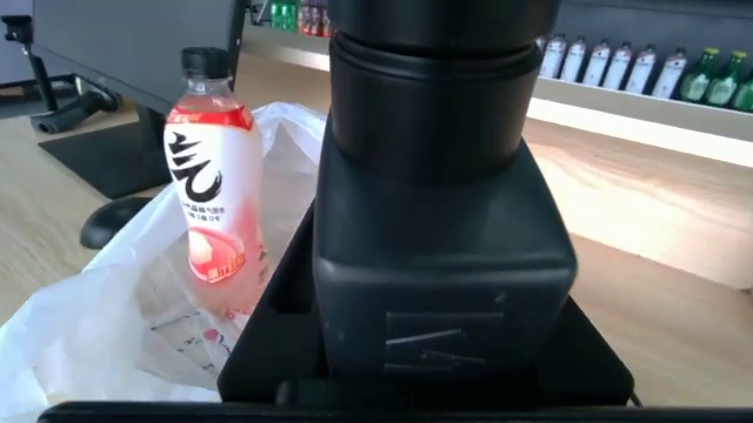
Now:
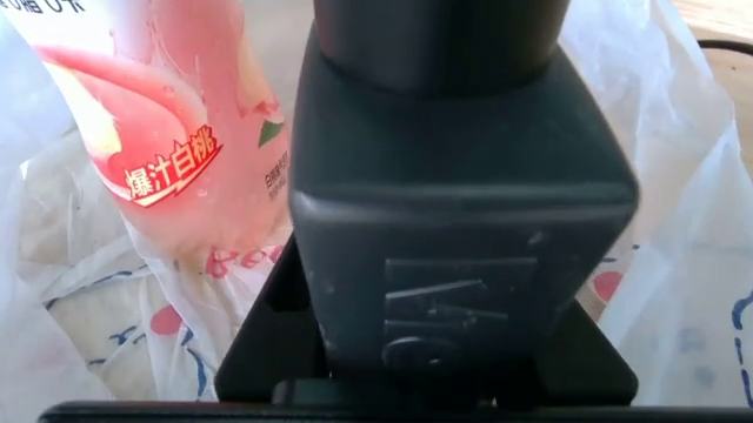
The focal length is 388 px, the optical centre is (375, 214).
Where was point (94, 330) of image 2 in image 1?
[175, 338]
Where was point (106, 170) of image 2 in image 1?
[200, 268]
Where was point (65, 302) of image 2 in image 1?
[160, 328]
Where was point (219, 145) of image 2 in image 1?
[245, 259]
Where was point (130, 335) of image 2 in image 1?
[193, 340]
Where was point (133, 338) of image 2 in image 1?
[195, 342]
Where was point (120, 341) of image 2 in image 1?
[189, 343]
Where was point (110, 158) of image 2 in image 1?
[204, 263]
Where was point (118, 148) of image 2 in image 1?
[209, 260]
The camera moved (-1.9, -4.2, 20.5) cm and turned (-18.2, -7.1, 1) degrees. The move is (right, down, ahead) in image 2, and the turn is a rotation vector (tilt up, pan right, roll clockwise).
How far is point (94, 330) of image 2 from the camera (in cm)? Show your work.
Match in image 1: (175, 338)
Lens distortion: small
Corrected for the turn = (175, 338) rotated by (18.2, 7.1, -1) degrees = (241, 210)
Disparity in x = 241 - 94 = 147 px
Pixels from centre = 241 - 375 = -134 px
Depth = (focal length * move right - pixels from centre * move ahead) / disparity = (388 * (-1.9) - (-134) * 20.5) / 147 = (-737.2 - (-2747)) / 147 = 2009.8 / 147 = 13.7 cm
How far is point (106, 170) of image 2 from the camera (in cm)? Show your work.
Match in image 1: (200, 268)
Lens distortion: small
Corrected for the turn = (200, 268) rotated by (18.2, 7.1, -1) degrees = (254, 146)
Disparity in x = 254 - 106 = 148 px
Pixels from centre = 254 - 375 = -121 px
Depth = (focal length * move right - pixels from centre * move ahead) / disparity = (388 * (-1.9) - (-121) * 20.5) / 148 = (-737.2 - (-2480.5)) / 148 = 1743.3 / 148 = 11.8 cm
